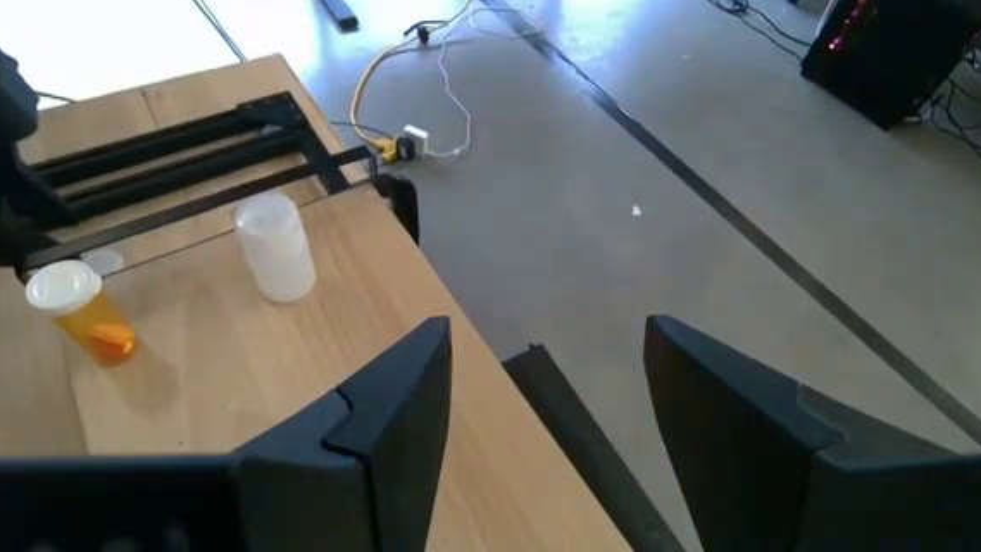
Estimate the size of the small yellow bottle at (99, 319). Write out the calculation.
True size ≈ 6.1 cm
Endpoints: (42, 270), (133, 349)
Size in the image = √((133 − 42)² + (349 − 270)²) = 121 px
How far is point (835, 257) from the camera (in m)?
1.79
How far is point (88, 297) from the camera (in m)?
0.26
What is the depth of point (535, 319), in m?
1.53
